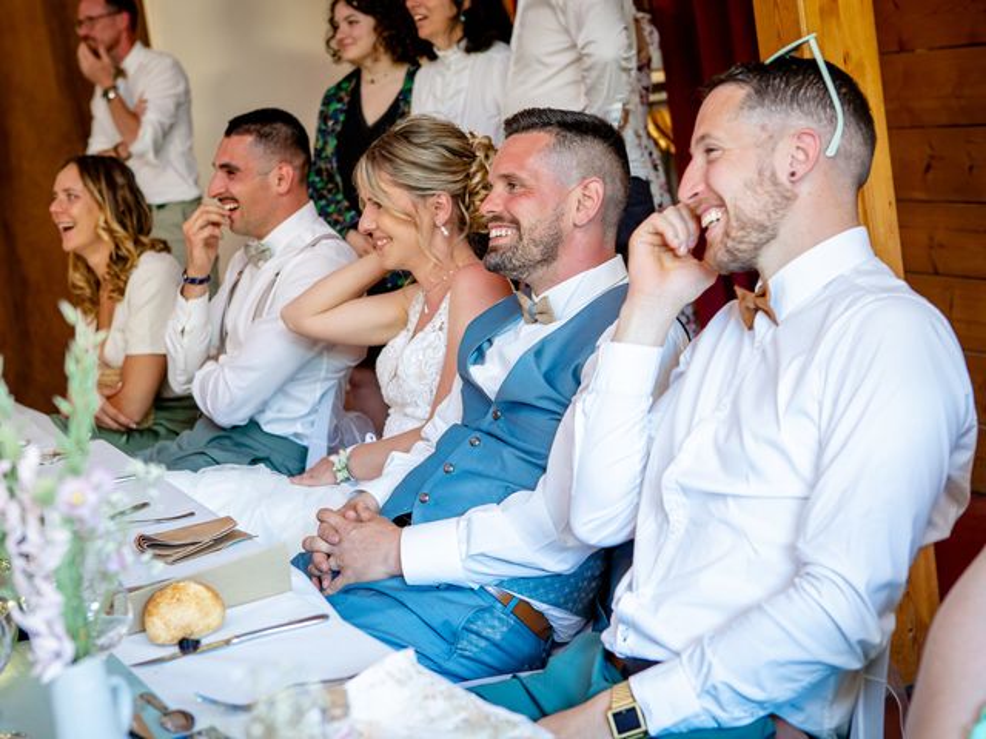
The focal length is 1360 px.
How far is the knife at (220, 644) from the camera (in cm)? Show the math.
Opposite edges: (130, 664), (327, 614)
True span across the view ≈ 26.4 cm
Span in pixels = √((327 − 130)² + (664 − 614)²) = 203 px
Depth = focal length × true span ÷ span in pixels = 1360 × 26.4 ÷ 203 = 176.9 cm
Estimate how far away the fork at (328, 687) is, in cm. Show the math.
Opposite edges: (197, 696), (353, 677)
True span across the view ≈ 18.1 cm
Span in pixels = √((353 − 197)² + (696 − 677)²) = 157 px
Depth = focal length × true span ÷ span in pixels = 1360 × 18.1 ÷ 157 = 156.8 cm
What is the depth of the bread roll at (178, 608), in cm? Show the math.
Opposite edges: (142, 612), (225, 612)
True span across the view ≈ 11.0 cm
Span in pixels = 225 − 142 = 83 px
Depth = focal length × true span ÷ span in pixels = 1360 × 11.0 ÷ 83 = 180.2 cm
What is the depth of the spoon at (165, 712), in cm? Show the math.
Opposite edges: (138, 696), (195, 727)
True span across the view ≈ 7.1 cm
Span in pixels = √((195 − 138)² + (727 − 696)²) = 65 px
Depth = focal length × true span ÷ span in pixels = 1360 × 7.1 ÷ 65 = 148.6 cm
